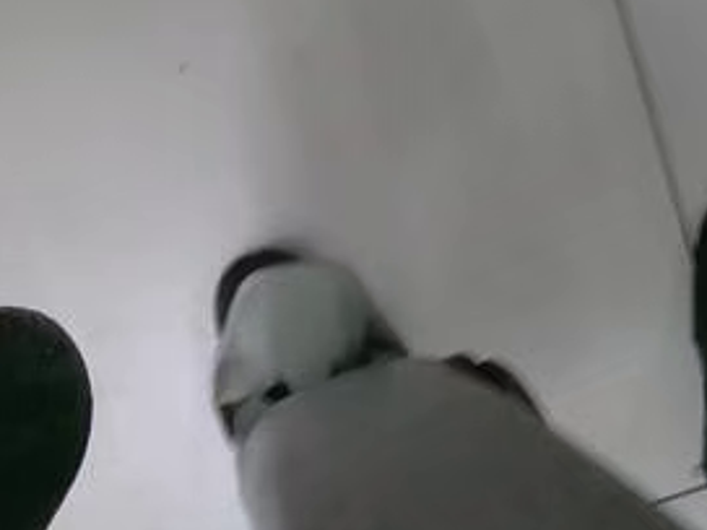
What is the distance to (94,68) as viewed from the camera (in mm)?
605

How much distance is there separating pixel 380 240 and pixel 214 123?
11.8 centimetres

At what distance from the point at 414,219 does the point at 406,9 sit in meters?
0.122

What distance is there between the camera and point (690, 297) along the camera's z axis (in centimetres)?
64.8

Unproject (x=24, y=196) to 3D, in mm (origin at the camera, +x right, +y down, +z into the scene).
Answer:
(-189, -40, 606)

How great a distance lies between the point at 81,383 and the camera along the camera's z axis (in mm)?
100

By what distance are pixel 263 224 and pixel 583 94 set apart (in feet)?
0.663

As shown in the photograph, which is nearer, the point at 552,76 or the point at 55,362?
the point at 55,362

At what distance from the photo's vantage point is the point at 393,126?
0.619m

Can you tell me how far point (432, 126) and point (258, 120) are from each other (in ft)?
0.332

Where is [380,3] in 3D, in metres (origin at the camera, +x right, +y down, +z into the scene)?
(0.016, -0.152, 0.617)

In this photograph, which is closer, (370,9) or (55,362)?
(55,362)

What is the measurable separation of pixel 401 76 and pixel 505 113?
6.5 cm

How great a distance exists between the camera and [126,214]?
1.999ft

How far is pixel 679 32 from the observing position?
2.077 ft

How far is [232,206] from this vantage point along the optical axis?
0.613m

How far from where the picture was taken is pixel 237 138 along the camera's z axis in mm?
612

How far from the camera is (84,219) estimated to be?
60.8 cm

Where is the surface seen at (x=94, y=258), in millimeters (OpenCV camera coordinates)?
(-149, -4, 610)

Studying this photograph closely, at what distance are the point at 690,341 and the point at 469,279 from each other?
14.3 cm
